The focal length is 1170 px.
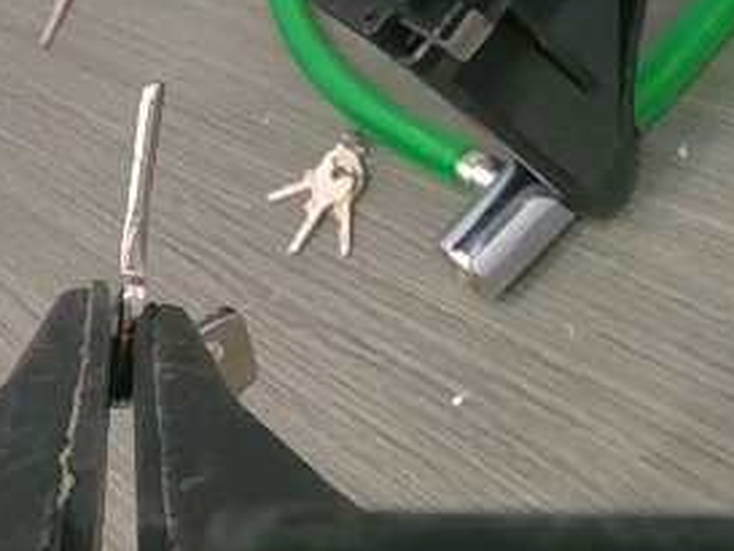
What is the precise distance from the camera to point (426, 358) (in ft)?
1.061

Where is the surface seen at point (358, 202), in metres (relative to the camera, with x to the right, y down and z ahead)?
(-0.004, -0.022, 0.357)

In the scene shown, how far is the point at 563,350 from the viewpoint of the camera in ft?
1.009

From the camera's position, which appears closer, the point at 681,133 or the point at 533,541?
the point at 533,541

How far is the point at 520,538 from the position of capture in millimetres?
36

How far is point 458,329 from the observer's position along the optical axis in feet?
1.060

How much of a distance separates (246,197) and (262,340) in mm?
54

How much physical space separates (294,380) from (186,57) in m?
0.147

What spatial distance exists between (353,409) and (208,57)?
15.8 centimetres

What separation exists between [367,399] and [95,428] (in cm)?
22.8

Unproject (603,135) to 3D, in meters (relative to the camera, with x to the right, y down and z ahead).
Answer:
(0.056, -0.035, 0.297)

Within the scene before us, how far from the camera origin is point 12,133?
452 millimetres

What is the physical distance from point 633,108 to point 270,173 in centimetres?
12.6

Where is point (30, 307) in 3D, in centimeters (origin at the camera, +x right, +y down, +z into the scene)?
(-11.9, 1.2, 40.0)

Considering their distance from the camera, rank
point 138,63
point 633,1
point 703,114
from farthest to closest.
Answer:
point 138,63
point 703,114
point 633,1

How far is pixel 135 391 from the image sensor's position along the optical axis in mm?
113

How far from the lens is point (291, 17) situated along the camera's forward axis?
0.391 m

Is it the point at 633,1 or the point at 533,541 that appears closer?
the point at 533,541

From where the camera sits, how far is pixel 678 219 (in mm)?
311

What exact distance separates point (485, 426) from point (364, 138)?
0.347 ft

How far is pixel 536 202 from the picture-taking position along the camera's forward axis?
12.11 inches

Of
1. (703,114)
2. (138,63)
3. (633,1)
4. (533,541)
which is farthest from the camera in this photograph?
(138,63)

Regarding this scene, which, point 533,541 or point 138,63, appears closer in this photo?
point 533,541
